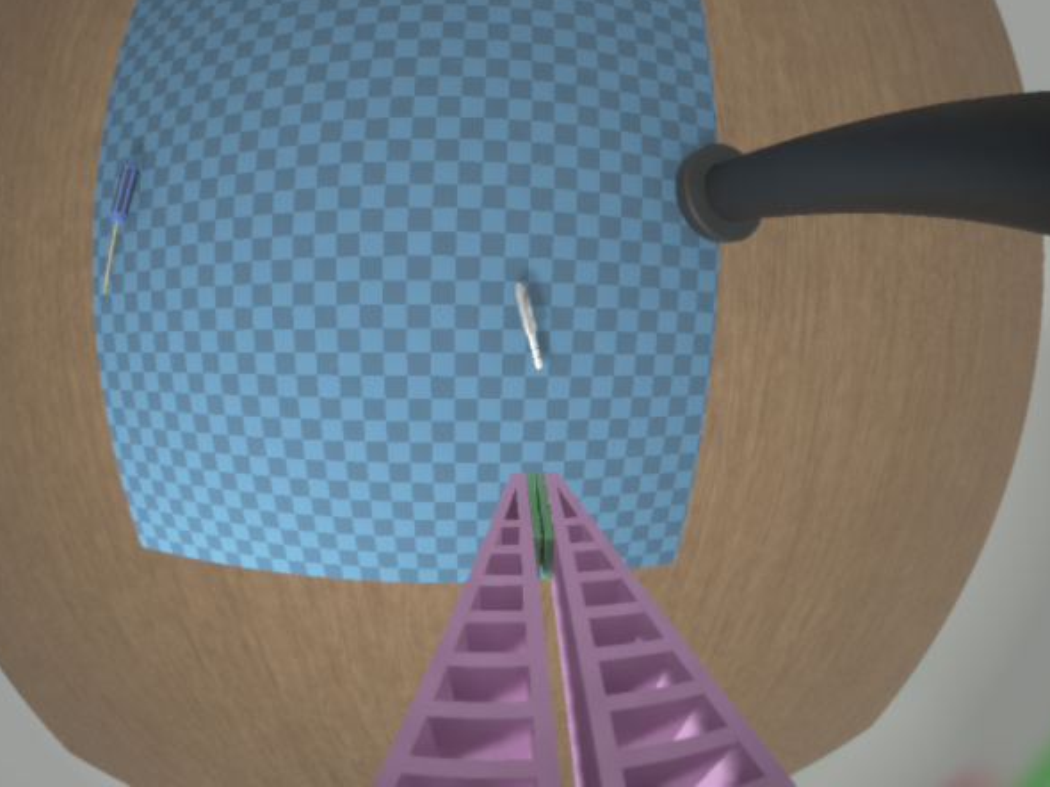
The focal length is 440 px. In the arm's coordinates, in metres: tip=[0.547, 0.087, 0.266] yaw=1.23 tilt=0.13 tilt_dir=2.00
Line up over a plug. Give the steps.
Plug: at (527, 321)
Going straight down, the gripper lands at: (486, 359)
Gap right in the picture ≈ 0.032 m
Gap up in the picture ≈ 0.032 m
Picture right, in the arm's axes = (cos(yaw), sin(yaw)) = (cos(1.23), sin(1.23)) = (0.334, 0.942)
Picture up, in the arm's axes = (-sin(yaw), cos(yaw)) = (-0.942, 0.334)
Move = gap right × picture right + gap up × picture up = 0.032 × (0.334, 0.942) + 0.032 × (-0.942, 0.334) = (-0.019, 0.041) m
New position = tip + move = (0.547, 0.087) + (-0.019, 0.041) = (0.528, 0.128) m
Distance to move = √((-0.019)² + 0.041²) = 0.045 m
Lined up to begin with (within 0.02 m)? 0.045 ≥ 0.02, so no
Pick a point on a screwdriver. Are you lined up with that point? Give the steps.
Screwdriver: at (121, 205)
Going straight down, the gripper lands at: (486, 359)
Gap right in the picture ≈ -0.335 m
Gap up in the picture ≈ 0.159 m
Picture right, in the arm's axes = (cos(yaw), sin(yaw)) = (cos(1.23), sin(1.23)) = (0.334, 0.942)
Picture up, in the arm's axes = (-sin(yaw), cos(yaw)) = (-0.942, 0.334)
Move = gap right × picture right + gap up × picture up = -0.335 × (0.334, 0.942) + 0.159 × (-0.942, 0.334) = (-0.262, -0.262) m
New position = tip + move = (0.547, 0.087) + (-0.262, -0.262) = (0.285, -0.175) m
Distance to move = √((-0.262)² + (-0.262)²) = 0.371 m
Lined up (within 0.02 m)? 0.371 ≥ 0.02, so no
